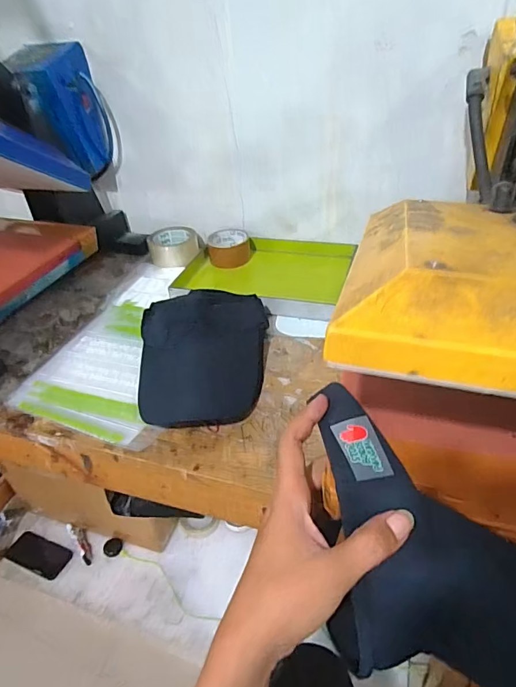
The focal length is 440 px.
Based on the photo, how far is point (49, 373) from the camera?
65.6 centimetres

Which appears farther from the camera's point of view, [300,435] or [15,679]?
[15,679]

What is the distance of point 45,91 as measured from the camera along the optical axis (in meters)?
0.73

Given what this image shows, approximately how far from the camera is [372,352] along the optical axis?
238 millimetres

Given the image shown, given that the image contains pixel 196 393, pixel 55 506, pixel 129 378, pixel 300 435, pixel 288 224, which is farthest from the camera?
pixel 55 506

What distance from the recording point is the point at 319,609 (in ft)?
0.88

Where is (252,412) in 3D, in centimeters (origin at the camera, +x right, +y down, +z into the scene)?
(-0.7, 8.8, 56.9)

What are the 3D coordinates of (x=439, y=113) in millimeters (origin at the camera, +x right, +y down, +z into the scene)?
(272, -346, 668)

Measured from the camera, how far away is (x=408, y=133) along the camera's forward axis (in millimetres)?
699

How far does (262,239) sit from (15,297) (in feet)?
1.56

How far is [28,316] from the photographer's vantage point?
2.575ft

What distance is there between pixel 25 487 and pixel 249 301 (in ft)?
3.33

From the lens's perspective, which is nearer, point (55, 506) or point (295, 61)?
point (295, 61)

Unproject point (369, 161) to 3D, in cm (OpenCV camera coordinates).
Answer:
(18.7, -30.6, 74.8)

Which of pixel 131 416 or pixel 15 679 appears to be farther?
pixel 15 679

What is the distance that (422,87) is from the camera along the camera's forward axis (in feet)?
2.15

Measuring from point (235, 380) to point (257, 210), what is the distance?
16.53 inches

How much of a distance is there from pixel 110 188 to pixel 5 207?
1.408 ft

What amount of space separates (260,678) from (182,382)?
346 mm

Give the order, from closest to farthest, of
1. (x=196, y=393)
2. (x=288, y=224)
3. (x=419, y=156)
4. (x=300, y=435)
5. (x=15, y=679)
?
(x=300, y=435) < (x=196, y=393) < (x=419, y=156) < (x=288, y=224) < (x=15, y=679)

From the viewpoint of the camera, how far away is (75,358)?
2.232 feet

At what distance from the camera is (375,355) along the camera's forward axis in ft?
0.78

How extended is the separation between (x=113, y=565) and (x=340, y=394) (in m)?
0.99
